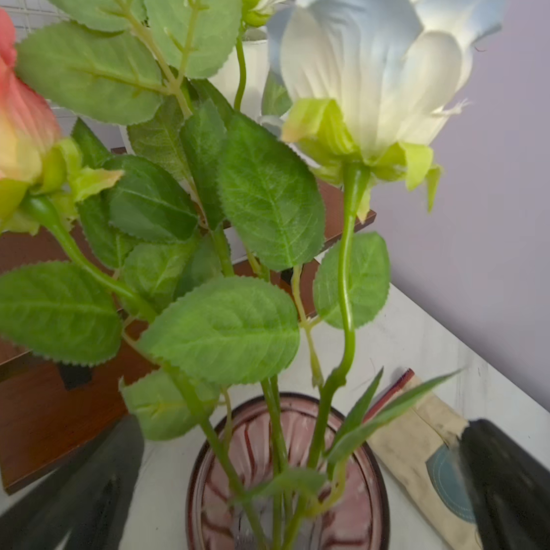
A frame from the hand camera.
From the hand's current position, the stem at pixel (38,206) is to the left.
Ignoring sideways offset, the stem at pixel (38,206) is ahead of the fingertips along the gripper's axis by 1.6 inches.
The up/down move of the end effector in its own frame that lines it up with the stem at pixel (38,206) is 2.0 inches up.
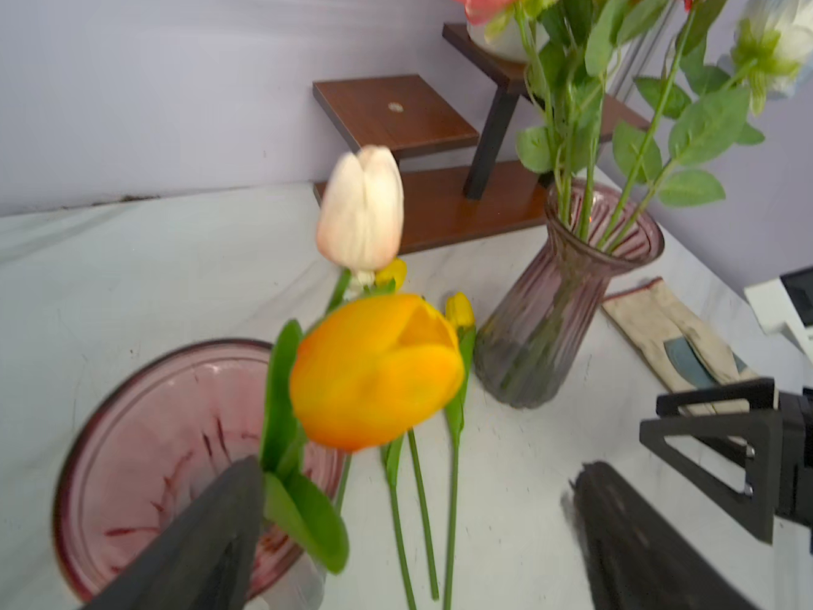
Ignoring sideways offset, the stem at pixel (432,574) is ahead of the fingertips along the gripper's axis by 4.8 inches.
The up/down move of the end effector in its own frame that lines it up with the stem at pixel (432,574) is 10.7 inches down.
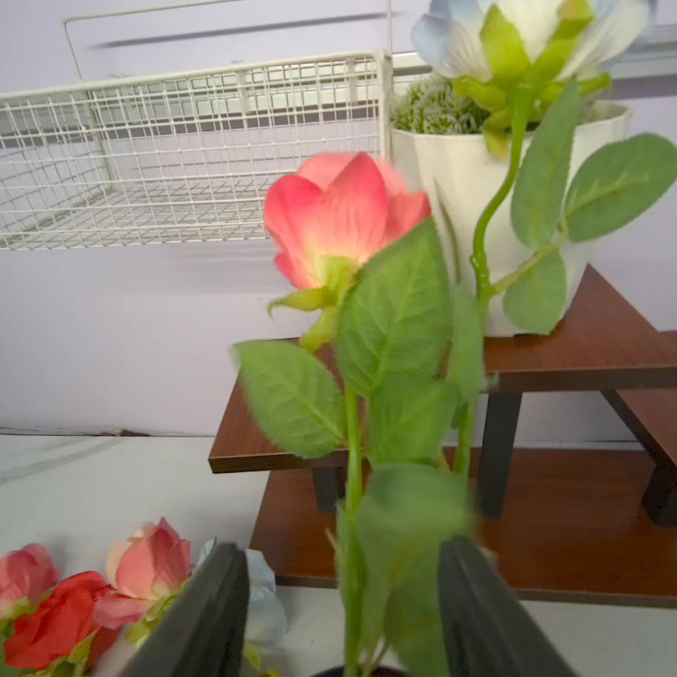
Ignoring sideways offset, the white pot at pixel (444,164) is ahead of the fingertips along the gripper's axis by 7.0 inches.
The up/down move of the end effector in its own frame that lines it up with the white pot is 2.3 inches up.
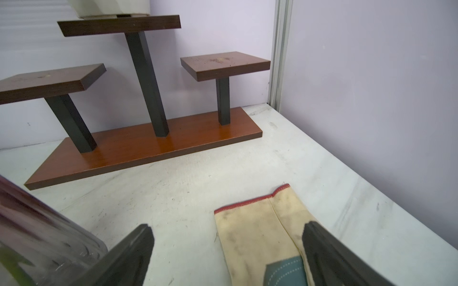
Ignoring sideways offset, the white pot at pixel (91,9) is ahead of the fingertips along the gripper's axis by 8.4 inches.
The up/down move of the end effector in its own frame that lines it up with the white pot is 5.5 inches up.
